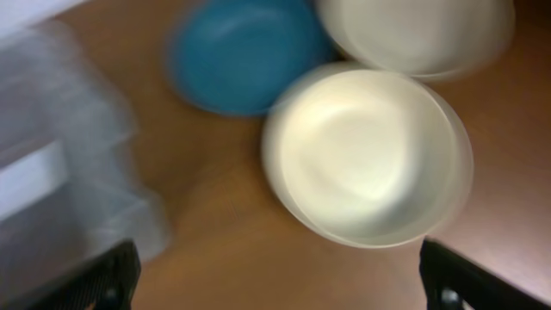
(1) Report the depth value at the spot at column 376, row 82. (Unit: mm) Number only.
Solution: 344
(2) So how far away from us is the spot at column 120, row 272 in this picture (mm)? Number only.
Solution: 87
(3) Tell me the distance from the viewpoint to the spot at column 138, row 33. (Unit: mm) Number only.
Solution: 456
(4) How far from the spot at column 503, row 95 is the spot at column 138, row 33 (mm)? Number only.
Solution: 538
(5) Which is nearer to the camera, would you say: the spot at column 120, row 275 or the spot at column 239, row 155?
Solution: spot at column 120, row 275
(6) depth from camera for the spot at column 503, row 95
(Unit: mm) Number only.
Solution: 349
